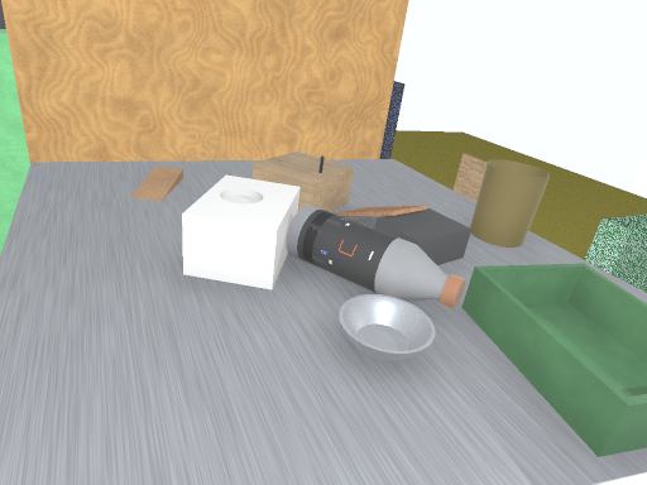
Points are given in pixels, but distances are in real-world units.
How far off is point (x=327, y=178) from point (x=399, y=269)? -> 22.5 centimetres
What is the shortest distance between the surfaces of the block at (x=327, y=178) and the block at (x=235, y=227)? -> 5.4 centimetres
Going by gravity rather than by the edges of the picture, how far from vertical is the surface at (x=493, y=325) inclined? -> 0 deg
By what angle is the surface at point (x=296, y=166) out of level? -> 0 deg
